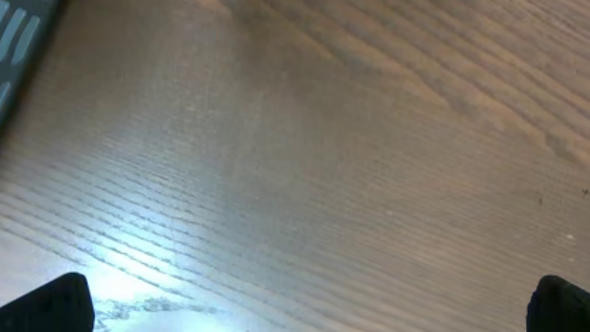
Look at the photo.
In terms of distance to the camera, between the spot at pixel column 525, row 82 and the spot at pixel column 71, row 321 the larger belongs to the spot at pixel column 525, row 82.
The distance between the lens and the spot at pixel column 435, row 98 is 12.4 inches.
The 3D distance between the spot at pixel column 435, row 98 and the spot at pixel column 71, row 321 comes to 10.8 inches.
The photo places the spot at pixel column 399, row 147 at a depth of 12.4 inches.
